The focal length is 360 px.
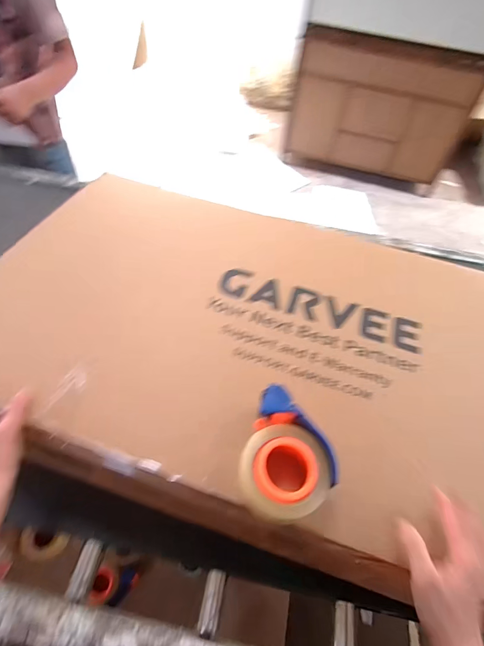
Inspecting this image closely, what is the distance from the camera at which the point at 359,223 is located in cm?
241.2

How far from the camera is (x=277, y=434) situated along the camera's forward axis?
0.450 meters

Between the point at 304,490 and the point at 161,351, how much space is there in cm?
29.0

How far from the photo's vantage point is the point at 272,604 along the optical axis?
104.9cm

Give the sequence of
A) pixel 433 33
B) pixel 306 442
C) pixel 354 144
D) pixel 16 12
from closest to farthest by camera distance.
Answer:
1. pixel 306 442
2. pixel 16 12
3. pixel 433 33
4. pixel 354 144

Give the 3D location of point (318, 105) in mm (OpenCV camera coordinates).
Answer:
(503, -1435, 2377)

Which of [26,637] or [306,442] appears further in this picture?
[26,637]

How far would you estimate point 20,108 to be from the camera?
3.525 ft

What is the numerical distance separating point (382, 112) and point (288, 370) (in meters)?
2.307

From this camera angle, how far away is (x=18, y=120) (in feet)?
3.565

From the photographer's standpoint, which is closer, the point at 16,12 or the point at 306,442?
the point at 306,442

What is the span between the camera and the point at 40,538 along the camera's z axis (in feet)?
3.363

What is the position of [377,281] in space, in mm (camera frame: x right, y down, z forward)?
(387, -118, 1028)

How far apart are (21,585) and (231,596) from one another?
584 mm

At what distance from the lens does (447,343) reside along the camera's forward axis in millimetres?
877

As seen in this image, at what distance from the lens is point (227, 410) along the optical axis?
21.59 inches

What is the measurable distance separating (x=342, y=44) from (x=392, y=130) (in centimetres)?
57.6

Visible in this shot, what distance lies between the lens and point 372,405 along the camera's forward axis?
1.759 feet

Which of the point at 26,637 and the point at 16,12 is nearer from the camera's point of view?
the point at 26,637

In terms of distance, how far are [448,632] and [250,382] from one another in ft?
1.153

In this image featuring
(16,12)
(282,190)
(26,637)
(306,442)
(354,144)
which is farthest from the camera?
(282,190)

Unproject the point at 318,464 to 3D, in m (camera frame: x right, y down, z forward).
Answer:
(0.092, 0.170, 0.432)

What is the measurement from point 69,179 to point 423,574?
1325 mm
